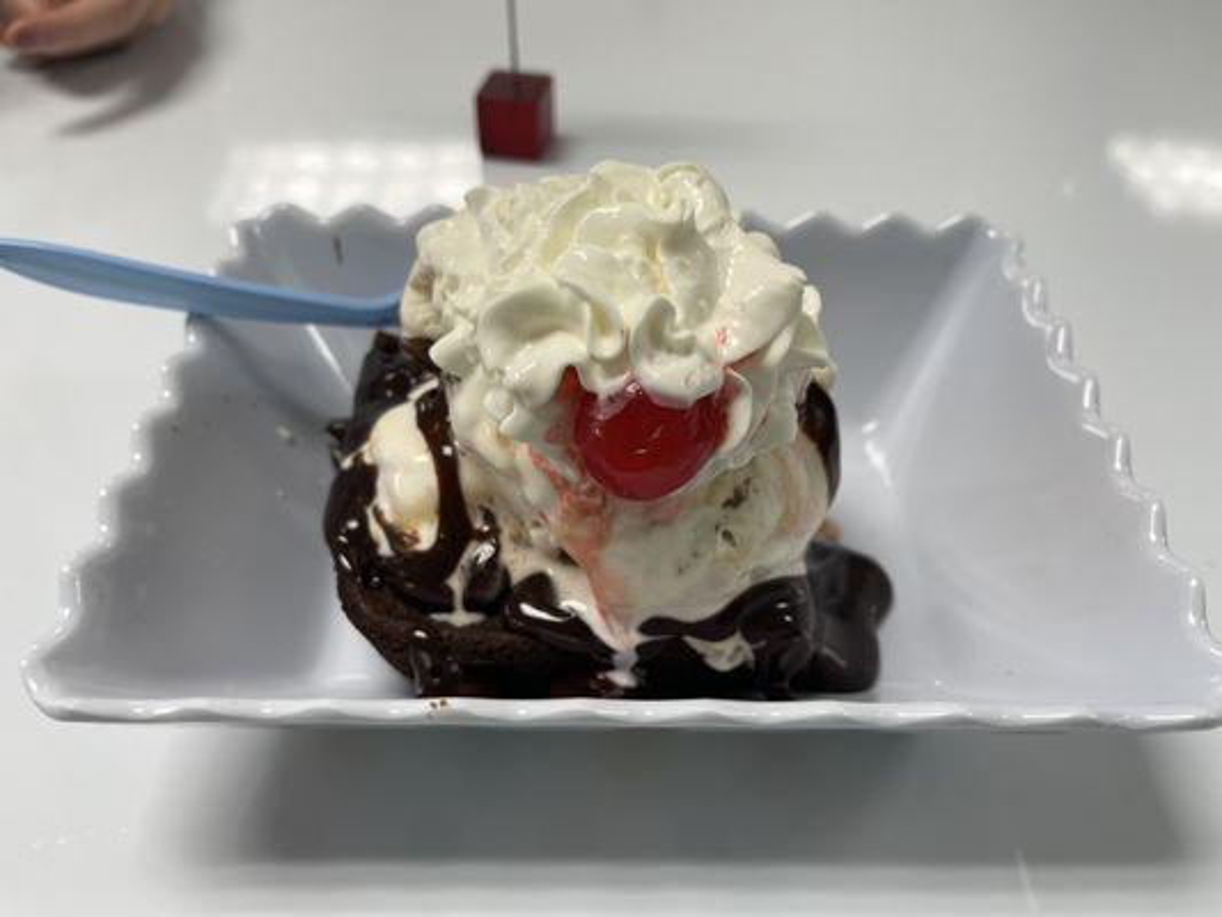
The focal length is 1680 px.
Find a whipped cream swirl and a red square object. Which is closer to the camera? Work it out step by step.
Whipped cream swirl: at (613, 310), depth ≈ 24.5 cm
Red square object: at (514, 113), depth ≈ 40.8 cm
Comparison: 24.5 < 40.8
Closer to the camera: whipped cream swirl
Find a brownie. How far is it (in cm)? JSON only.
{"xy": [530, 608], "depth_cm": 27.2}
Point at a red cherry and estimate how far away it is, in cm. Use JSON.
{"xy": [645, 441], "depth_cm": 24.6}
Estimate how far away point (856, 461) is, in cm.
33.8
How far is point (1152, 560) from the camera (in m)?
0.272
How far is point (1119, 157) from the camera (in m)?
0.430
